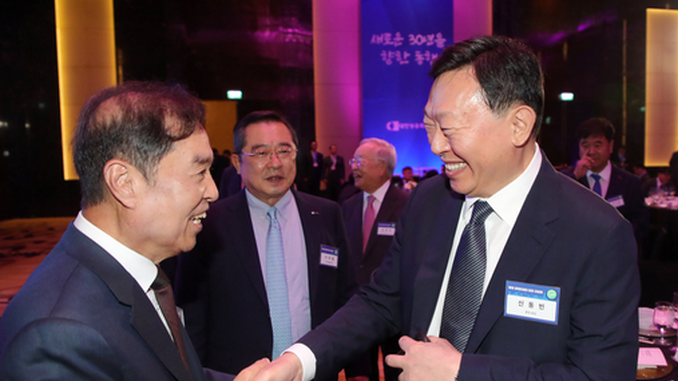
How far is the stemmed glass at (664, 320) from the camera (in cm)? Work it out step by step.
Edge pixels: (663, 301), (663, 344)
Physical span ≈ 21.1 cm
Span in the image = 344 - 301 = 43 px
Focal length ≈ 490 px
Distance from the camera = focal length · physical span / span in the image = 490 · 21.1 / 43 = 240.4 cm
